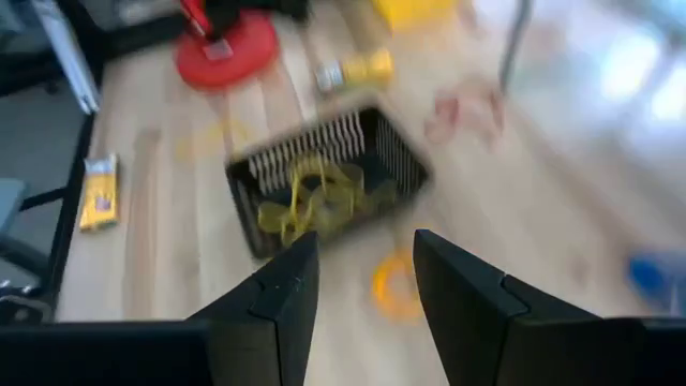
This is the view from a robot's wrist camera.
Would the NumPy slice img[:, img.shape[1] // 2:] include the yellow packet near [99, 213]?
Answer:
no
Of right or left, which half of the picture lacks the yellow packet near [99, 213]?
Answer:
right
